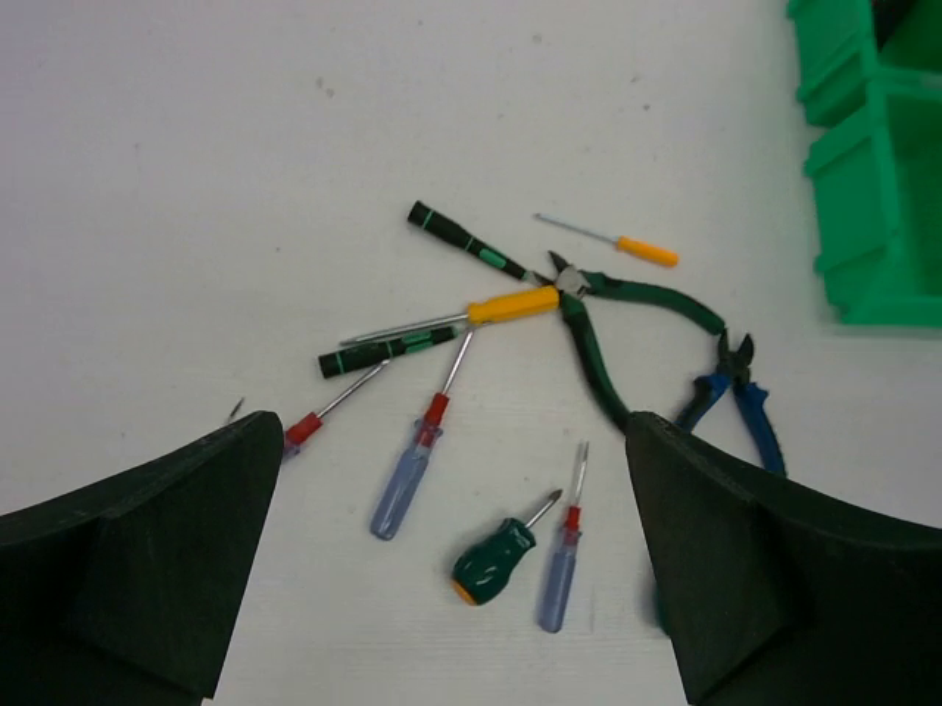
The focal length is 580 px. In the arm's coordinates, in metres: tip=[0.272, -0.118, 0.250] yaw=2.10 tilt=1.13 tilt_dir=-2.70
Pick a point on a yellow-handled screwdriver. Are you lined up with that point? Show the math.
Yellow-handled screwdriver: pixel (532, 302)
Where the gripper would land if lowered straight down: (400, 468)
Gap right in the picture: about 0.090 m
Gap up in the picture: about 0.116 m
Picture right, in the arm's axes = (cos(yaw), sin(yaw)) = (cos(2.10), sin(2.10)) = (-0.505, 0.863)
Picture up, in the arm's axes = (-sin(yaw), cos(yaw)) = (-0.863, -0.505)
Move = gap right * picture right + gap up * picture up = 0.090 * (-0.505, 0.863) + 0.116 * (-0.863, -0.505) = (-0.146, 0.019) m
Goal = tip + move = (0.272, -0.118) + (-0.146, 0.019) = (0.126, -0.099) m
Distance to move = sqrt((-0.146)^2 + 0.019^2) = 0.147 m
Lined up (within 0.02 m)? 0.147 >= 0.02, so no
